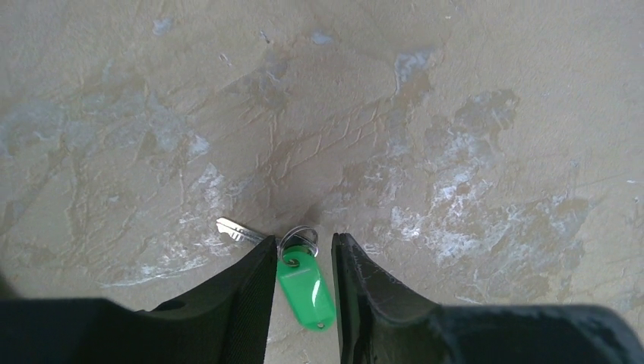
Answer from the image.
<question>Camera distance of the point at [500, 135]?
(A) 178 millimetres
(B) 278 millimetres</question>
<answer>(A) 178 millimetres</answer>
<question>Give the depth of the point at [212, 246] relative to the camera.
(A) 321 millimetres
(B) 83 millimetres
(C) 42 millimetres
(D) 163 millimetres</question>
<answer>(D) 163 millimetres</answer>
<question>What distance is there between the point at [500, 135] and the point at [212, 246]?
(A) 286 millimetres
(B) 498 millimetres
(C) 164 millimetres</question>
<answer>(C) 164 millimetres</answer>
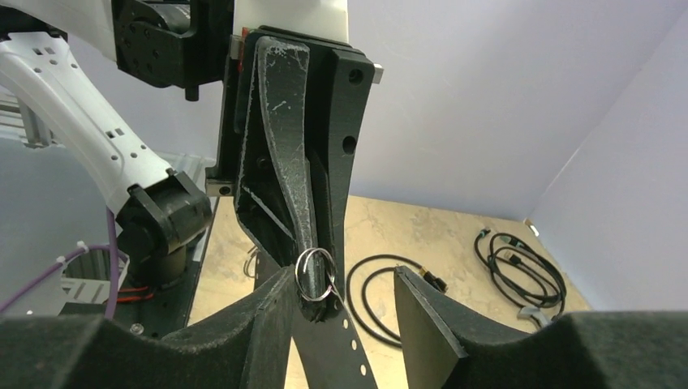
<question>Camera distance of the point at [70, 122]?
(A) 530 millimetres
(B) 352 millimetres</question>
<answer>(B) 352 millimetres</answer>
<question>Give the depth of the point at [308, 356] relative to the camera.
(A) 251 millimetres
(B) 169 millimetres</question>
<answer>(B) 169 millimetres</answer>
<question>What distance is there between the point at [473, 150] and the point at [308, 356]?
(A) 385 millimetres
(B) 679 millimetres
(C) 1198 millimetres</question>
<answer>(B) 679 millimetres</answer>
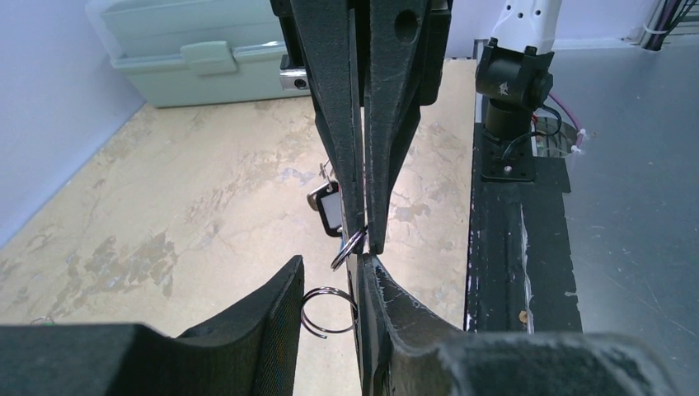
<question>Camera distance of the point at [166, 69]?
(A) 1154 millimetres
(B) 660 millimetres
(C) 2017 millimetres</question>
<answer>(B) 660 millimetres</answer>
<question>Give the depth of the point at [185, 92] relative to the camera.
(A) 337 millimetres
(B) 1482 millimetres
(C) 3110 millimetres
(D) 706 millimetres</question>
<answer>(D) 706 millimetres</answer>
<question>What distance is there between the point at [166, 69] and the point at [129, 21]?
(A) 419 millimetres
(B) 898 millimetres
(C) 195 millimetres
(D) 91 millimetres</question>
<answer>(D) 91 millimetres</answer>
